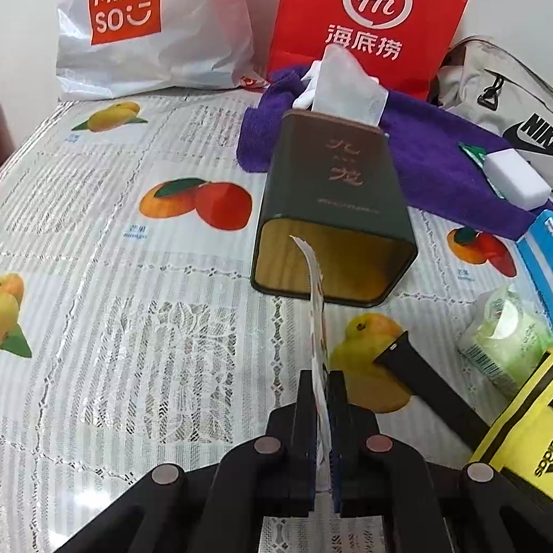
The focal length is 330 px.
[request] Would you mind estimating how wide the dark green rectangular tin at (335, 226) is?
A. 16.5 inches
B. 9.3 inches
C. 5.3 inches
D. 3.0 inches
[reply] D
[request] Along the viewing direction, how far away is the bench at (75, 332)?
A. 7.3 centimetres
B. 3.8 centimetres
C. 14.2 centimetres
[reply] C
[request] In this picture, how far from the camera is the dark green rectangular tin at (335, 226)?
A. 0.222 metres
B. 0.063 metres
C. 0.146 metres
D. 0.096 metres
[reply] C
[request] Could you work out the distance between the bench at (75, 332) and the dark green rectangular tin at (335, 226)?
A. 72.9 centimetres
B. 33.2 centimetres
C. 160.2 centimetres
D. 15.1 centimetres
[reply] D
